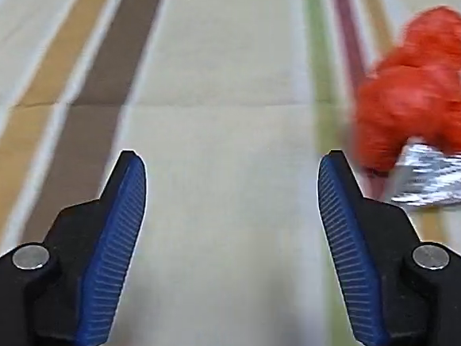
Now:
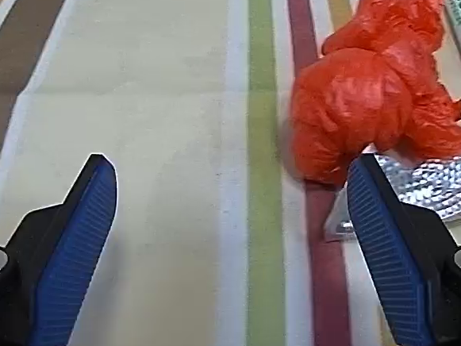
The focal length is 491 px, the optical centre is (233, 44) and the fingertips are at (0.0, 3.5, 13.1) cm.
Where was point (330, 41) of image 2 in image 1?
[380, 61]
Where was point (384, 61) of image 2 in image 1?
[425, 75]
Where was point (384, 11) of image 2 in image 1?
[421, 38]
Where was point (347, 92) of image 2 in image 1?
[399, 96]
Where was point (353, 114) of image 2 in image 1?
[406, 113]
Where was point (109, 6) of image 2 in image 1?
[189, 35]
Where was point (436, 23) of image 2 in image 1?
out of view
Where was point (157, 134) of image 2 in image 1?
[240, 138]
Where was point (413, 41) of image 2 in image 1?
[446, 61]
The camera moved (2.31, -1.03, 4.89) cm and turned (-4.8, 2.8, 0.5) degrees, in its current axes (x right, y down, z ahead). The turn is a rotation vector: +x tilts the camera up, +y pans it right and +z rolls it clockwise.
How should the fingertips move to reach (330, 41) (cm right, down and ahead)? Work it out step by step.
In image 1: (380, 61)
Lens distortion: too large to triangulate
Depth by eye: about 18.6 cm
Right of the camera = (x - centre x) * depth / focal length = (330 - 233) * 18.6 / 491 = 3.7 cm
Down from the camera = (y - centre y) * depth / focal length = (41 - 44) * 18.6 / 491 = -0.1 cm
Offset = (right, down, depth) - fingertips = (3.7, -0.1, 18.6) - (0.0, 3.5, 13.1) = (3.7, -3.6, 5.5) cm
Between the fingers? no
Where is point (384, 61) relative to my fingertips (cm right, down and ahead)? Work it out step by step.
In image 1: (425, 75)
Lens distortion: noticeable, but triangulation still works here
Without the rotation = (425, 75) rotated by (4.8, -2.8, -0.5) degrees = (398, 32)
Parallax in y = 32 - 61 = -29 px
Pixels from centre = 32 - 44 = -12 px
Depth = (focal length * move down - pixels from centre * move ahead) / parallax = (491 * (-1.03) - (-12) * 4.89) / (-29) = (-505.73 - (-58.68)) / (-29) = -447.05 / (-29) = 15.4 cm
Right of the camera: about 4.9 cm
Down from the camera: about 0.6 cm
Offset = (right, down, depth) - fingertips = (4.9, 0.6, 15.4) - (0.0, 3.5, 13.1) = (4.9, -2.9, 2.3) cm
Between the fingers? no
